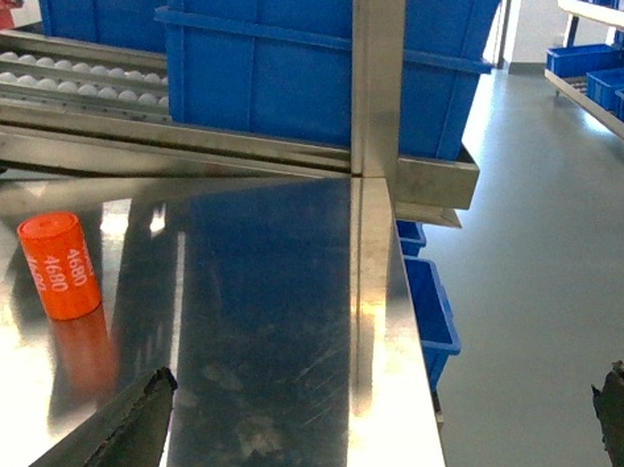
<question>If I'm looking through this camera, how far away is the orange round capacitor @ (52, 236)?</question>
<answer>42 centimetres</answer>
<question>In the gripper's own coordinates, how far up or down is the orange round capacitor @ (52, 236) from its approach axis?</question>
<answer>12 centimetres down</answer>
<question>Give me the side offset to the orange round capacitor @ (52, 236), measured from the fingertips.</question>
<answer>24 centimetres to the left</answer>
